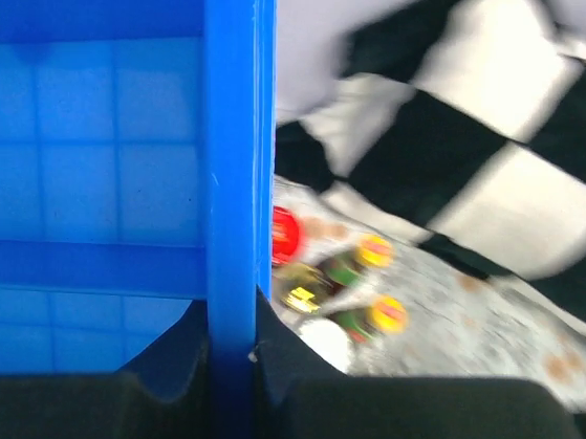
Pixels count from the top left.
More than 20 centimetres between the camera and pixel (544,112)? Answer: yes
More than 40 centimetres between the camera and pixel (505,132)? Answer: yes
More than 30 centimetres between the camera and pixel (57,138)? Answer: no
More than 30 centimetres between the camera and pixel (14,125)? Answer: no
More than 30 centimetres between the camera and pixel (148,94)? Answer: no
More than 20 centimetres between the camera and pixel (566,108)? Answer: yes
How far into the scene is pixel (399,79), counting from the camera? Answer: approximately 62.9 centimetres
